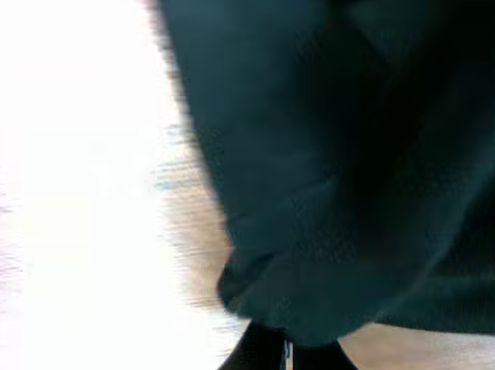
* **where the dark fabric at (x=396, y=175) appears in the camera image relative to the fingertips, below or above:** above
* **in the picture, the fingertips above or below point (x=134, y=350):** above
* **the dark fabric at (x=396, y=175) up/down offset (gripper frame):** 3.7 centimeters up
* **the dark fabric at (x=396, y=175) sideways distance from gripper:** 2.7 centimeters to the right
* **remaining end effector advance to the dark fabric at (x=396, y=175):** 0.7 centimeters
